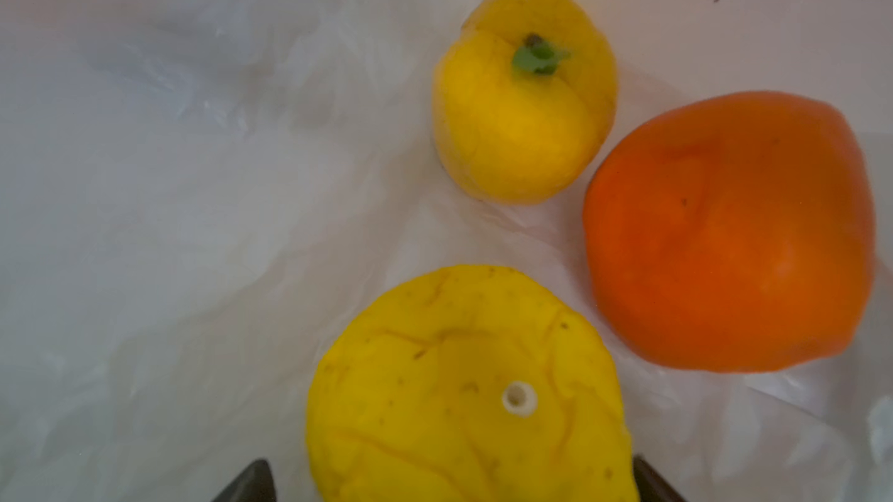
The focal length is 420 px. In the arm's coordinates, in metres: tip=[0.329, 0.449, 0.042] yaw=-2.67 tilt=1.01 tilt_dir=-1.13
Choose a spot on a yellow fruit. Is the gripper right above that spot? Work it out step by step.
Yellow fruit: at (468, 430)
Spot straight below the gripper: (450, 477)
Offset right in the image ≈ 0.001 m
Offset up in the image ≈ 0.005 m
Image right, in the arm's axes = (cos(yaw), sin(yaw)) = (cos(-2.67), sin(-2.67)) = (-0.891, -0.454)
Image up, in the arm's axes = (-sin(yaw), cos(yaw)) = (0.454, -0.891)
Move = offset right × image right + offset up × image up = 0.001 × (-0.891, -0.454) + 0.005 × (0.454, -0.891) = (0.001, -0.005) m
New position = tip + move = (0.329, 0.449) + (0.001, -0.005) = (0.330, 0.444) m
Distance to move = √(0.001² + (-0.005)²) = 0.005 m
Lined up (within 0.02 m)? 0.005 < 0.02, so yes
